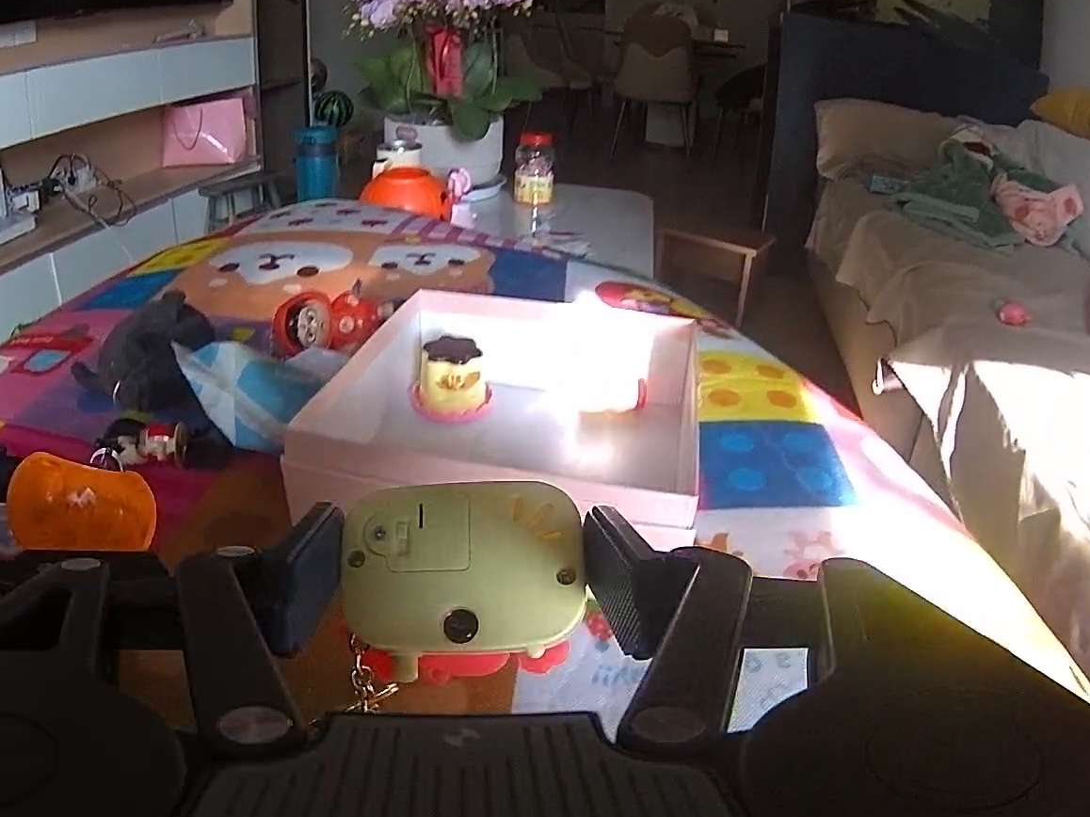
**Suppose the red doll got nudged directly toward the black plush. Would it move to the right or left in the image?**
Left.

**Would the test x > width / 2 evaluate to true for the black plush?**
No.

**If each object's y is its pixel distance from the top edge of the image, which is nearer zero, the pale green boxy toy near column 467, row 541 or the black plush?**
The black plush.

